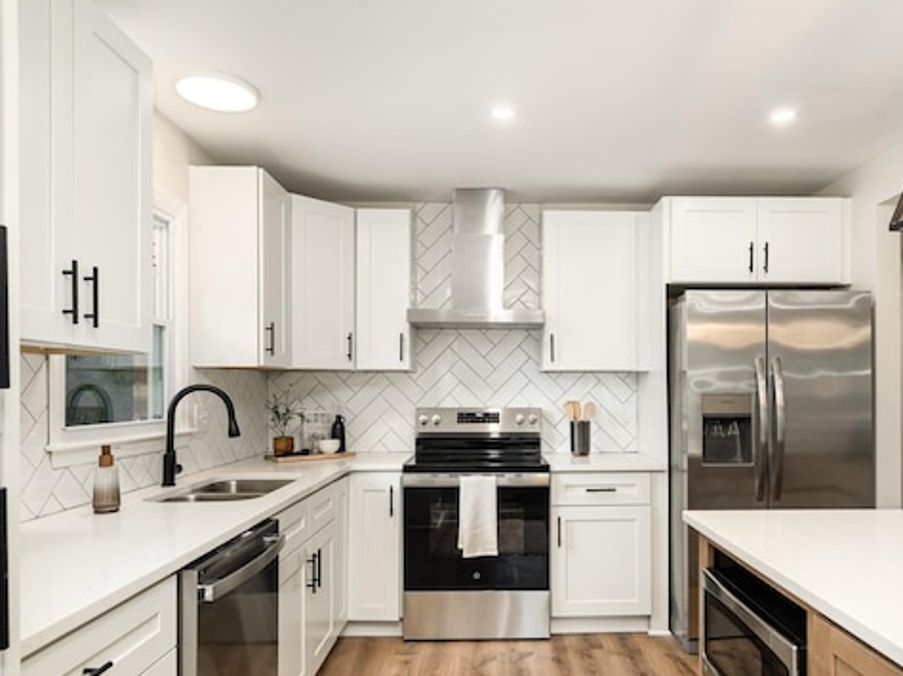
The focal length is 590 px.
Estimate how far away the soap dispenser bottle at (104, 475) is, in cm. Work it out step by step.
Edge pixels: (103, 444), (107, 514)
True span ≈ 23.2 cm
Apparent span = √((107 - 103)² + (514 - 444)²) = 70 px
Distance from the camera = focal length × true span / apparent span = 590 × 23.2 / 70 = 195.5 cm
